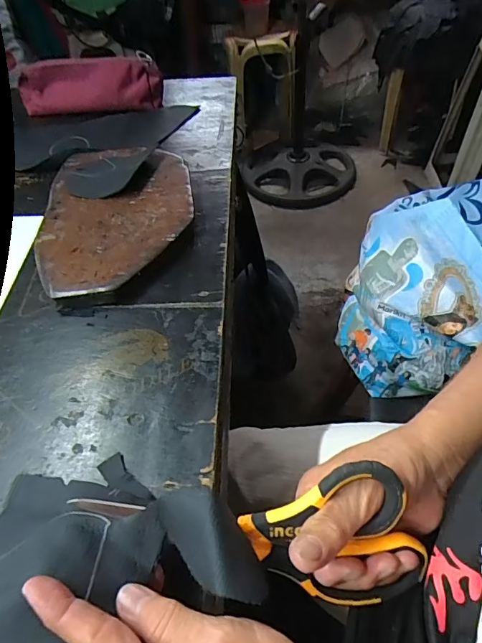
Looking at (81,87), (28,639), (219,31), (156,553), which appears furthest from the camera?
(219,31)

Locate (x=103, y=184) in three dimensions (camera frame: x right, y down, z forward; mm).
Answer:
(-170, -170, 537)

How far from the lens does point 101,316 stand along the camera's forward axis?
42.8 centimetres

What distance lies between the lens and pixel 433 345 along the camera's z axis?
52.9 centimetres

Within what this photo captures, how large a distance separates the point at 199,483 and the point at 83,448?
97 mm

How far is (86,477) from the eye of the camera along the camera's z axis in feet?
1.06

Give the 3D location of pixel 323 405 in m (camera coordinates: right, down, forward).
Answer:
(0.209, 0.215, 1.108)

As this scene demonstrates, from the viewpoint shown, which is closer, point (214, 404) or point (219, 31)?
point (214, 404)

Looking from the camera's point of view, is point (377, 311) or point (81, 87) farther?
point (81, 87)

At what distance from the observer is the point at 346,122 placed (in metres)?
2.02

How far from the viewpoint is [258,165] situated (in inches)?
71.95

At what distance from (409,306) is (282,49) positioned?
163.3 centimetres

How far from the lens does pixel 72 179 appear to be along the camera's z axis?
54.9 cm

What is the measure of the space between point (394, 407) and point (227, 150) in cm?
42.6

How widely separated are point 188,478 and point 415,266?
1.195ft

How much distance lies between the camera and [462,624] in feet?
0.69

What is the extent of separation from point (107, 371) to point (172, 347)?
0.06m

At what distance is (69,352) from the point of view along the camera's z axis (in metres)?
0.40

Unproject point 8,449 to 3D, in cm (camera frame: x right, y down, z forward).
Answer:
(-18.2, 10.0, 34.1)

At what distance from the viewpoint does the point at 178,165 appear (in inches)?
22.10

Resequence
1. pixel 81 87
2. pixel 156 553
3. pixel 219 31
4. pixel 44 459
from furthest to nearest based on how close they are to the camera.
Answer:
1. pixel 219 31
2. pixel 81 87
3. pixel 44 459
4. pixel 156 553

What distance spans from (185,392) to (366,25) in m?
1.89

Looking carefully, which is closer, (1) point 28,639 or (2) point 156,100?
(1) point 28,639
